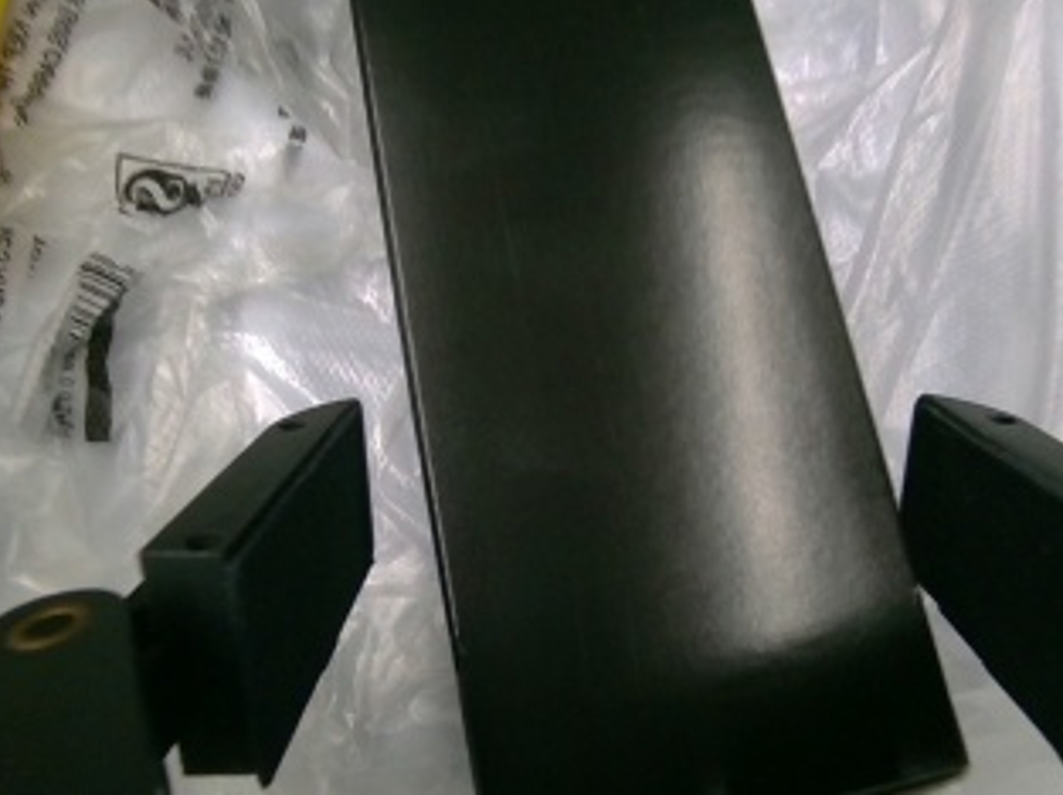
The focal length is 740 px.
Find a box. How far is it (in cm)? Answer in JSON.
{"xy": [650, 402], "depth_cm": 7.4}
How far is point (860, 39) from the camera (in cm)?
14.4
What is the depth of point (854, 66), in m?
0.14
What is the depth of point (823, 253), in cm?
7.8
